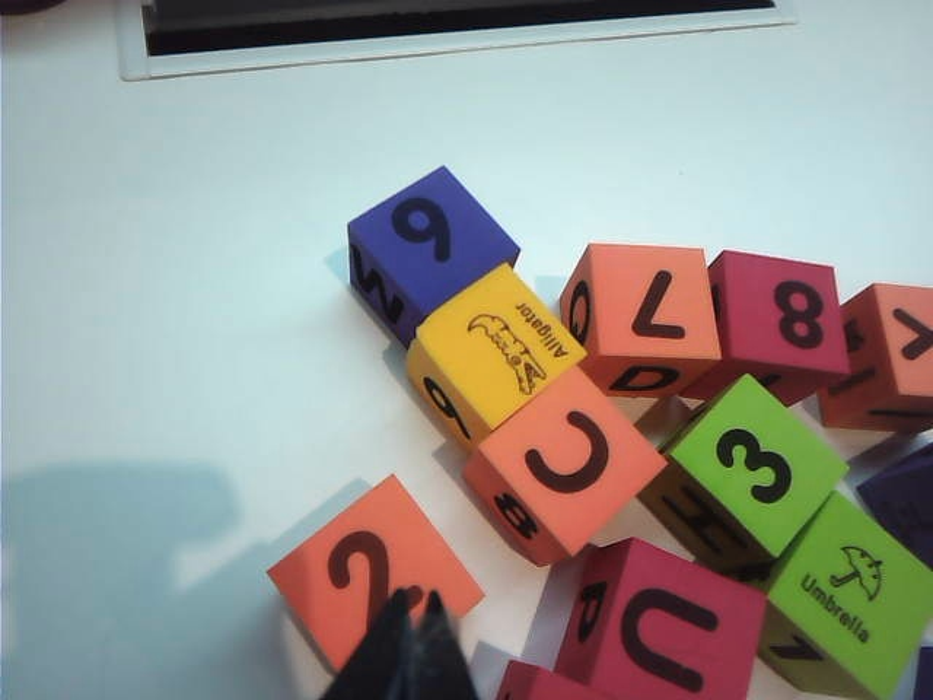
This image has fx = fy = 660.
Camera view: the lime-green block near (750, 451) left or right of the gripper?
right
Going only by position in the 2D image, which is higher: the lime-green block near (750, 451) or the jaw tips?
the lime-green block near (750, 451)
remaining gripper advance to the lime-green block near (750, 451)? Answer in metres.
0.14 m
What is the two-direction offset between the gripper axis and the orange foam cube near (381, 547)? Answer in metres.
left by 0.02 m, then down by 0.08 m
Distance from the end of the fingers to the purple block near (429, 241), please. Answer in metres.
0.19 m
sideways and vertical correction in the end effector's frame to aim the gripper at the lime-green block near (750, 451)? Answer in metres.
right by 0.11 m, then down by 0.07 m
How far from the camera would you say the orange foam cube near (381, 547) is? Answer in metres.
0.22 m
